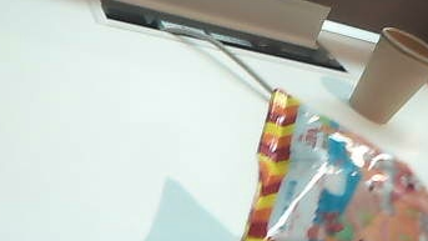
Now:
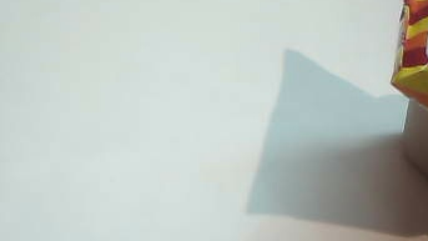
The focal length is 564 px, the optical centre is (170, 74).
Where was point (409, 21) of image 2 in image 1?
[261, 194]
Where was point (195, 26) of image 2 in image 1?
[90, 145]
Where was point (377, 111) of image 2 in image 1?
out of view
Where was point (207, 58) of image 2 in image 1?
[96, 179]
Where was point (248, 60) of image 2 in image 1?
[132, 186]
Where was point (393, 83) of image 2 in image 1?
out of view
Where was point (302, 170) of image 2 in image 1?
out of view
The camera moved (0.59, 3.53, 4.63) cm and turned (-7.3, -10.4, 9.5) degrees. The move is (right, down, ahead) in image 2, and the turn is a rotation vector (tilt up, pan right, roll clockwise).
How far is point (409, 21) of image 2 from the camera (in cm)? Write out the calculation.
Match in image 1: (261, 194)
Lens distortion: small
Without the rotation = (261, 194) rotated by (7.3, 10.4, -9.5) degrees = (381, 99)
Parallax in y = 99 − 21 = 78 px
Pixels from centre = 99 − 74 = 25 px
Depth = (focal length × move down − pixels from centre × move ahead) ÷ parallax = (564 × 3.53 − 25 × 4.63) ÷ 78 = (1990.92 − 115.75) ÷ 78 = 1875.17 ÷ 78 = 24.0 cm
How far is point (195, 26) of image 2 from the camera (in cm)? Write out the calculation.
Match in image 1: (90, 145)
Lens distortion: small
Without the rotation = (90, 145) rotated by (7.3, 10.4, -9.5) degrees = (200, 76)
Parallax in y = 76 − 26 = 50 px
Pixels from centre = 76 − 74 = 2 px
Depth = (focal length × move down − pixels from centre × move ahead) ÷ parallax = (564 × 3.53 − 2 × 4.63) ÷ 50 = (1990.92 − 9.26) ÷ 50 = 1981.66 ÷ 50 = 39.6 cm
